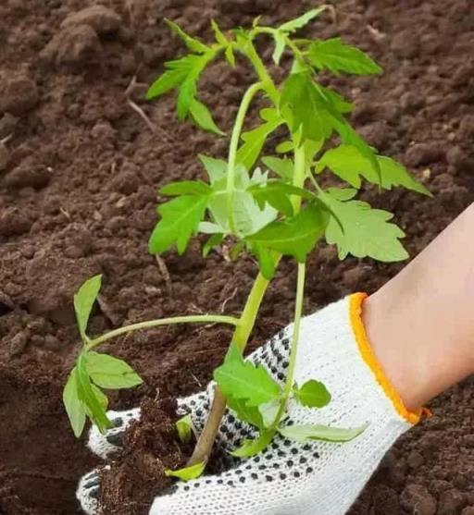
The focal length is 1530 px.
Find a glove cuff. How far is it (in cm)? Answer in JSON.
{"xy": [375, 361], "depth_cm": 92.3}
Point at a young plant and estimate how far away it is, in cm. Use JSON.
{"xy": [257, 220], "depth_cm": 79.1}
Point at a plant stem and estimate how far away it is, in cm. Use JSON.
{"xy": [218, 396], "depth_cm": 90.1}
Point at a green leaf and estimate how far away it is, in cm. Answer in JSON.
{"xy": [365, 168], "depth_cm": 84.4}
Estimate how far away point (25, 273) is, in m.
1.105
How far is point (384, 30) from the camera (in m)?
1.266
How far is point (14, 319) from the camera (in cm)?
108.6
